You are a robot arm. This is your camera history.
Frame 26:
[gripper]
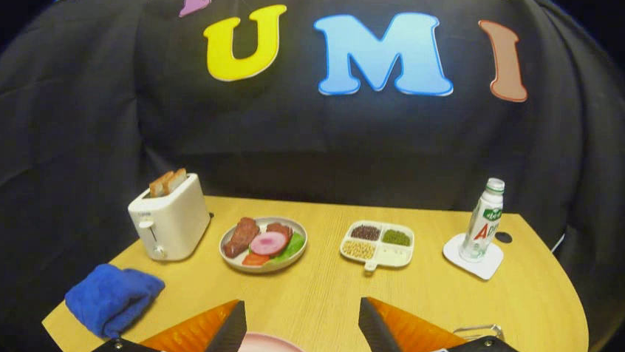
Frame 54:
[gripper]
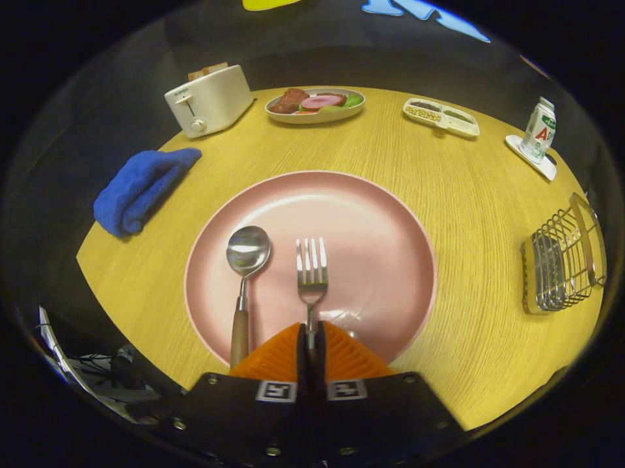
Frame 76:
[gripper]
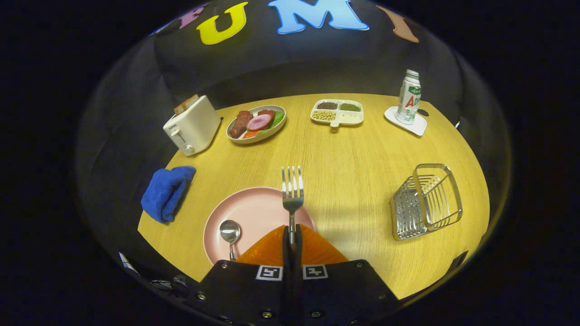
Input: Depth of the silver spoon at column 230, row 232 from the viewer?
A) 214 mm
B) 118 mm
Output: A
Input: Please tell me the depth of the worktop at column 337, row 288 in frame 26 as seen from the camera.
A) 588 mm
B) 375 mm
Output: B
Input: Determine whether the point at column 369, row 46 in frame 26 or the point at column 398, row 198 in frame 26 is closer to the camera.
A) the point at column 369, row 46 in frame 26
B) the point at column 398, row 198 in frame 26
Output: A
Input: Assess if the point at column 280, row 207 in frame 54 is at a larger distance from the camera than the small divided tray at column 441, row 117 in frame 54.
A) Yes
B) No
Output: B
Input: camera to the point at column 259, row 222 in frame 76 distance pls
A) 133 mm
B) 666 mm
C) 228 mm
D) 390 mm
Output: C
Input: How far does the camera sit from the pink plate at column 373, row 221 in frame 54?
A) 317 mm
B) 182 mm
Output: B
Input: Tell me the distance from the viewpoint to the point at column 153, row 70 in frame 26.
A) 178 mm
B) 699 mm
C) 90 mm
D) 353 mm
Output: B
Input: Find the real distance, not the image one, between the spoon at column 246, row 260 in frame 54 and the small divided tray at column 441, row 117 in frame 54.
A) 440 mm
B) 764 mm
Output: A
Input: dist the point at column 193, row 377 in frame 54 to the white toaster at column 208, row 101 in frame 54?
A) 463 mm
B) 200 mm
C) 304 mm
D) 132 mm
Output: A
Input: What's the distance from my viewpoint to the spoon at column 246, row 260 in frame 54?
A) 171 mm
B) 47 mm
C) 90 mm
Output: A
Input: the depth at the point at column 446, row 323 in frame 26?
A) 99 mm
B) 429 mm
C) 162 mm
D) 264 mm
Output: D
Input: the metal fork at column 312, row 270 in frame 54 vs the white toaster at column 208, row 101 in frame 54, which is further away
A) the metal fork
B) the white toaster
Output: B
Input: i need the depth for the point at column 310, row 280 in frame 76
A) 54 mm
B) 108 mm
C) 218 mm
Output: A
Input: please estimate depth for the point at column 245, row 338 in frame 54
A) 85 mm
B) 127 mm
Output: B
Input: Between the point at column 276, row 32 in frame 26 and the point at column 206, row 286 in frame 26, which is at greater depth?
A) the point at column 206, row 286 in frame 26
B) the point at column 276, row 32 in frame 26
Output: B
